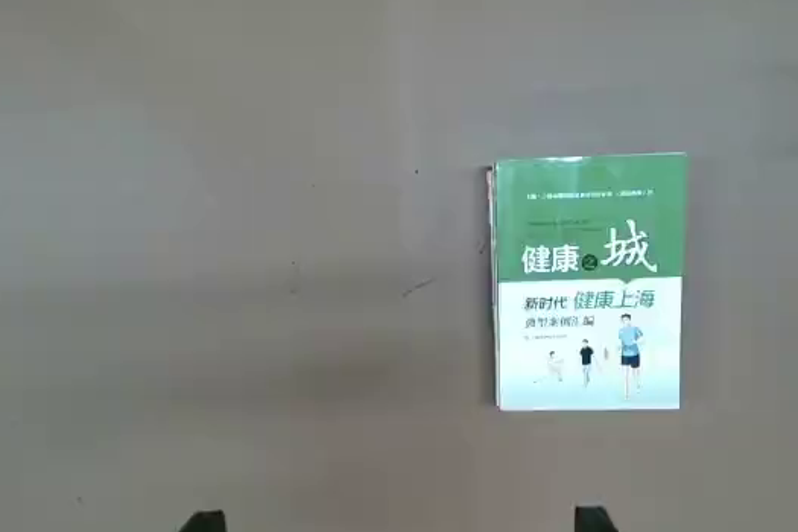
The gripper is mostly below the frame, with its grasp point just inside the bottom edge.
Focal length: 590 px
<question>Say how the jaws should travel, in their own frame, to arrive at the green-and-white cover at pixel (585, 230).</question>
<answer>14.3cm right, 7.8cm up and 40.0cm forward.</answer>
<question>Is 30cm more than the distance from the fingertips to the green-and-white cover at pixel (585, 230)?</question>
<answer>No.</answer>
